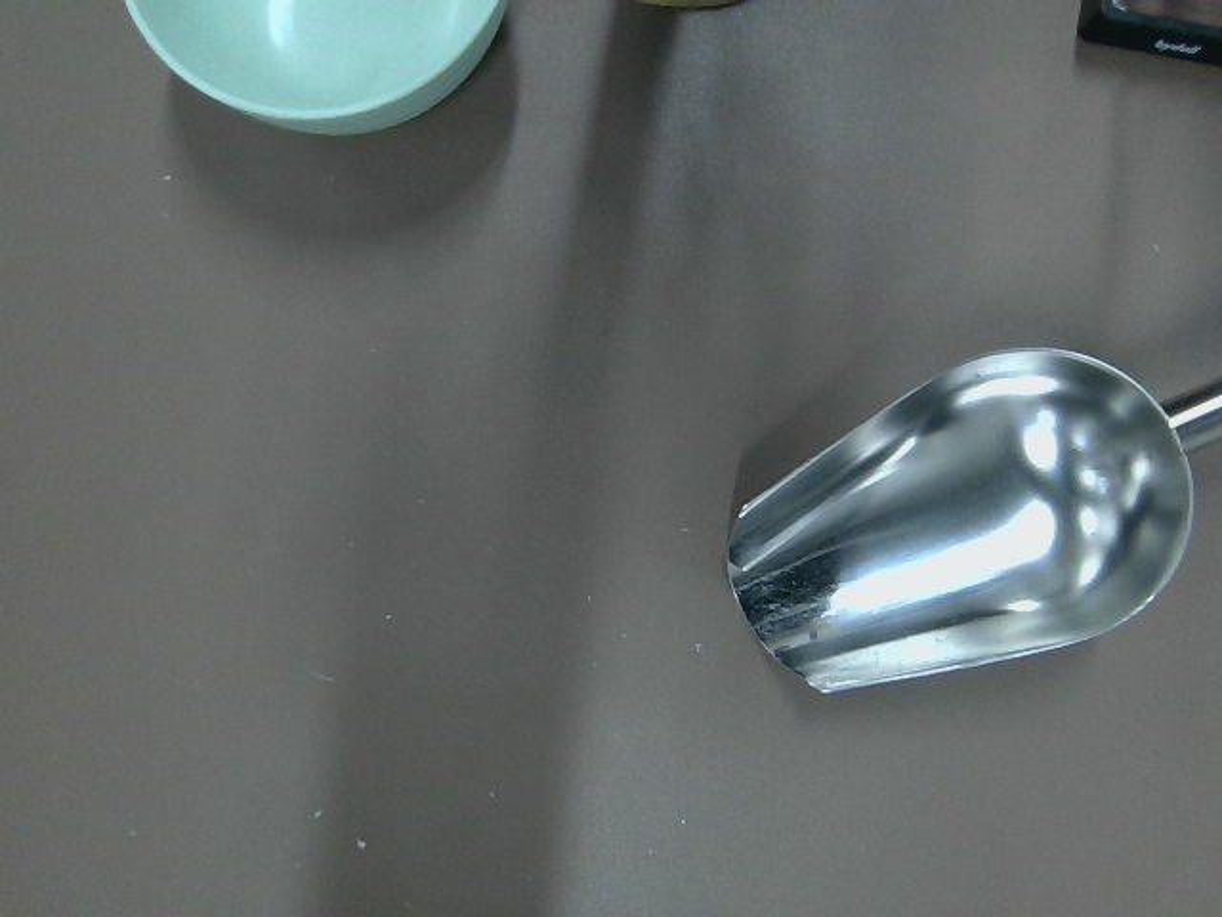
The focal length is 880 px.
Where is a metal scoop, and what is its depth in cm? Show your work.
Position in the image: (965, 516)
Opposite edges: (728, 564), (1187, 467)
Size in the image = sqrt((1187 - 728)^2 + (564 - 467)^2) = 469 px
Actual size ≈ 15.0 cm
Depth = focal length * actual size / size in the image = 880 * 15.0 / 469 = 28.1 cm
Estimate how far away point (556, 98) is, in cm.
33.5
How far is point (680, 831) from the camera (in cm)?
31.8
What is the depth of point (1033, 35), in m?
0.330
